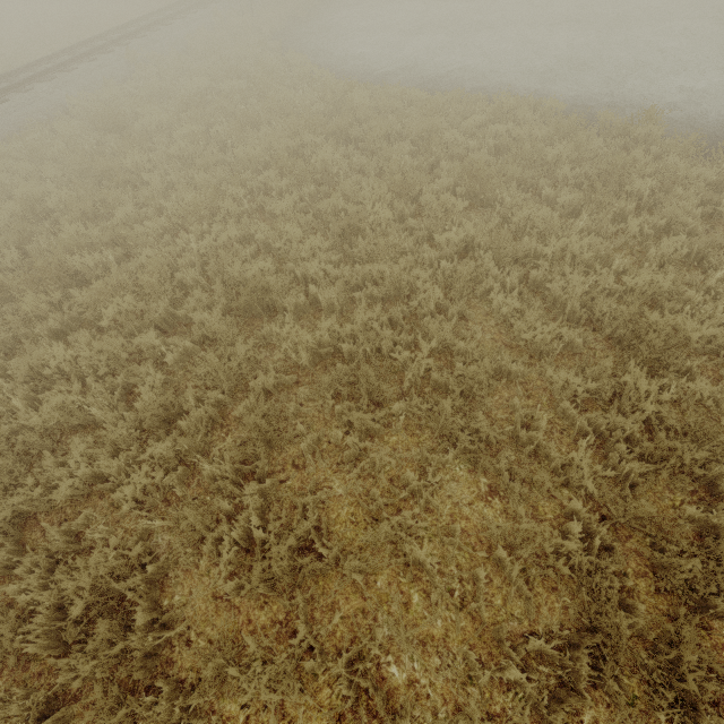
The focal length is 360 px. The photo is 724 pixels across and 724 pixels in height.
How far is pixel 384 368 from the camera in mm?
4348

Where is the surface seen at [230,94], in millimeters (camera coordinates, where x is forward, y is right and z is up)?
(10984, -3999, 8118)

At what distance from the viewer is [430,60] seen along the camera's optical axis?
12.3 m

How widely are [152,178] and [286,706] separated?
945 cm

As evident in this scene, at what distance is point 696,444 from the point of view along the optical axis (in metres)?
3.26

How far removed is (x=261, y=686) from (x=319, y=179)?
775 centimetres

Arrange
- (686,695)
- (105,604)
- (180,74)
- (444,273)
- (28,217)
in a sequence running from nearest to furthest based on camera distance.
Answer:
(686,695), (105,604), (444,273), (28,217), (180,74)

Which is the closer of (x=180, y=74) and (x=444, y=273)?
(x=444, y=273)

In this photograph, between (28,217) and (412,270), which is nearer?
(412,270)

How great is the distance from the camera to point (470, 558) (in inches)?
134

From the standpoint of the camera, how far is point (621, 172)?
20.3 feet

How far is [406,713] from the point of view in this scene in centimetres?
268

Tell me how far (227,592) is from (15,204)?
8991 millimetres

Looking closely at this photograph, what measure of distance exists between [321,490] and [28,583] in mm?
2808

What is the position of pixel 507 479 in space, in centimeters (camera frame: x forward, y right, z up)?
(359, 144, -116)

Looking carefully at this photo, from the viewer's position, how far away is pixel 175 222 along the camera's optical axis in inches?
283

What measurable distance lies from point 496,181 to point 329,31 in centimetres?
1520

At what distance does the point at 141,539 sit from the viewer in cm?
374

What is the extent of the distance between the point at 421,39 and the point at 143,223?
13.7 m

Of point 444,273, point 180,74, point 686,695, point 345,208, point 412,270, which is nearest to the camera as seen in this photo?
point 686,695

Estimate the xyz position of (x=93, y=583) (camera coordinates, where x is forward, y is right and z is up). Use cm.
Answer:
(309, -229, -189)

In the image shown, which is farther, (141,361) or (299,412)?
(141,361)

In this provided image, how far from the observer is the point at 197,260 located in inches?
244
